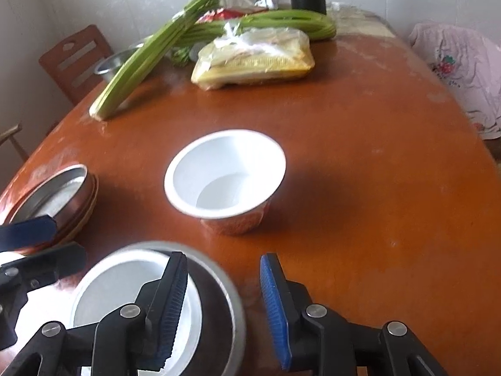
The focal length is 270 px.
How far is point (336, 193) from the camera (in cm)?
25.9
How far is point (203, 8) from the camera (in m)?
0.526
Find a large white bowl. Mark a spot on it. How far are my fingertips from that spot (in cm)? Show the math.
Where the fingertips would meet: pixel (228, 264), depth: about 12.9 cm
Large white bowl: pixel (230, 172), depth: about 29.3 cm
Ahead = object depth - fingertip depth = 29.3 - 12.9 = 16.4 cm
Right of the fingertips: about 0.3 cm
Down from the fingertips: about -5.6 cm
Total distance = sqrt(ahead^2 + right^2 + down^2) = sqrt(16.4^2 + 0.3^2 + (-5.6)^2) = 17.3 cm
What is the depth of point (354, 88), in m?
0.387
